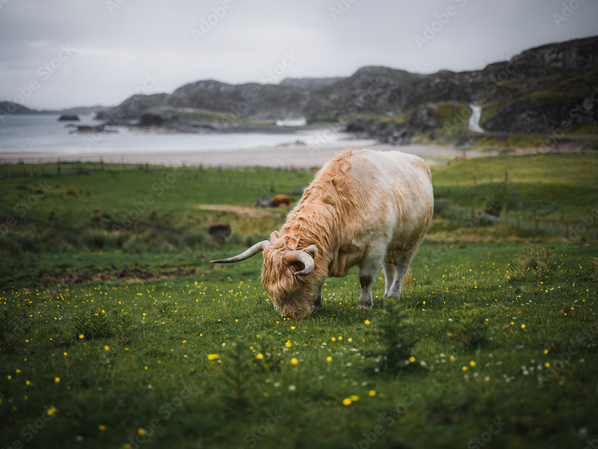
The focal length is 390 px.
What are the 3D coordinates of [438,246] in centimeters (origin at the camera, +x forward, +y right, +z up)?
(2265, 811, -130)

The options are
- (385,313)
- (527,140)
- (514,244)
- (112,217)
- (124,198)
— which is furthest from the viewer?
(527,140)

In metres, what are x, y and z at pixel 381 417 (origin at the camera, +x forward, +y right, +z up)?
(4.00, 0.85, -1.98)

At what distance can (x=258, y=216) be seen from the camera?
3412cm

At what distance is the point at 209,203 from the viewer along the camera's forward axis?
39.8 meters

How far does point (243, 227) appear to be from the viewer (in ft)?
95.6

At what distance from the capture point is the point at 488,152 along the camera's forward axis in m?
71.6

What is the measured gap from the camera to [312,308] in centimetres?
779

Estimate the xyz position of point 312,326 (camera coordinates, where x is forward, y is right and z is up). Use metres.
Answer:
(7.09, 0.24, -1.85)

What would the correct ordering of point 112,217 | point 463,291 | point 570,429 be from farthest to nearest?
1. point 112,217
2. point 463,291
3. point 570,429

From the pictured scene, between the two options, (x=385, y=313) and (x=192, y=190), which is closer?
(x=385, y=313)

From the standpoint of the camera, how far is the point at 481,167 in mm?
52058

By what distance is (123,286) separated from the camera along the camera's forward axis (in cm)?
1451

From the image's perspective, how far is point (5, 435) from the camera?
159 inches

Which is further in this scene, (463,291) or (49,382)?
(463,291)

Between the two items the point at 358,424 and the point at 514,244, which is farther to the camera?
the point at 514,244

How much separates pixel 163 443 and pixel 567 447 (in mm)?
3719

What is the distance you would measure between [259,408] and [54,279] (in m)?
14.8

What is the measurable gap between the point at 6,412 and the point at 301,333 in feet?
13.6

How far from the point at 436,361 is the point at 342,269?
2.86 m

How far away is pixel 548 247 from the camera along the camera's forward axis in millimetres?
16574

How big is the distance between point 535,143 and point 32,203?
7592cm

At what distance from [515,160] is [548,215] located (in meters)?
26.5
